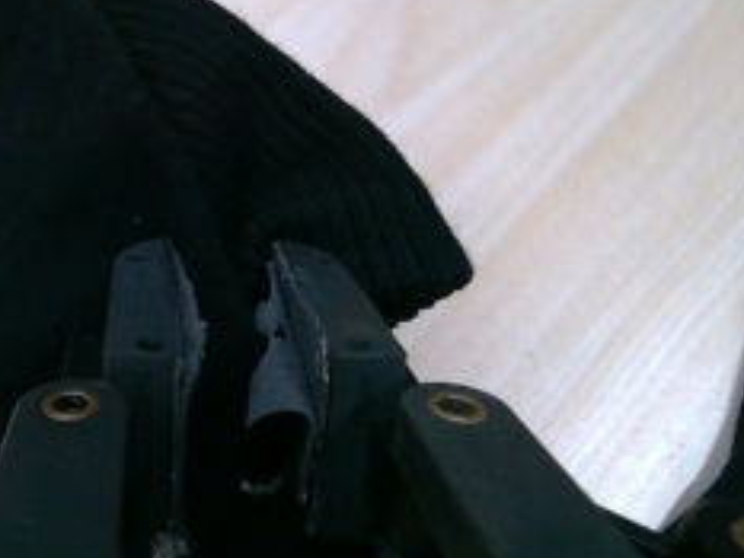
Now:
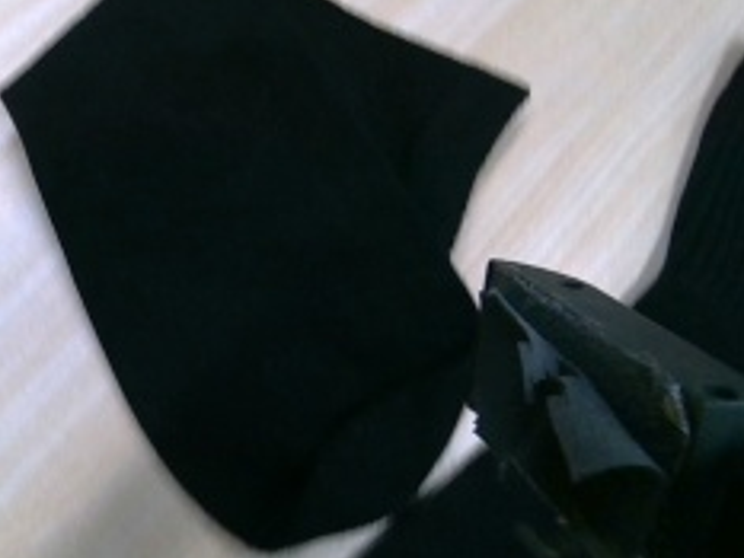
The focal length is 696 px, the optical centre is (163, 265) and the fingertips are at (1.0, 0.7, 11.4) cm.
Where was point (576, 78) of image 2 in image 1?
[629, 248]
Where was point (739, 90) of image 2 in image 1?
out of view
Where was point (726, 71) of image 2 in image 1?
out of view
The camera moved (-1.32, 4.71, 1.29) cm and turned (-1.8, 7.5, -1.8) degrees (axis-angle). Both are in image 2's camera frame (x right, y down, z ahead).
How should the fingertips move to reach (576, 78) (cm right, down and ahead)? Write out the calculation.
Match in image 1: (629, 248)
Lens distortion: small
Without the rotation = (629, 248) rotated by (1.8, -7.5, 1.8) degrees = (508, 240)
Shift in y = 240 - 78 = 162 px
Pixels from centre = 240 - 265 = -25 px
Depth = (focal length * move down - pixels from centre * move ahead) / shift = (696 * 4.71 - (-25) * 1.29) / 162 = (3278.16 - (-32.25)) / 162 = 3310.41 / 162 = 20.4 cm
Right of the camera ≈ 12.2 cm
Down from the camera ≈ -5.6 cm
Offset = (right, down, depth) - fingertips = (12.2, -5.6, 20.4) - (1.0, 0.7, 11.4) = (11.2, -6.3, 9.0) cm
Would closing now pinch that exact spot? no
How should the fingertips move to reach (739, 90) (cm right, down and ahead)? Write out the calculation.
Match in image 1: out of view, so can't triangulate
Depth ≈ 19.8 cm
Right of the camera ≈ 16.6 cm
Down from the camera ≈ -5.0 cm
Offset = (right, down, depth) - fingertips = (16.6, -5.0, 19.8) - (1.0, 0.7, 11.4) = (15.6, -5.7, 8.4) cm
Would closing now pinch that exact spot? no
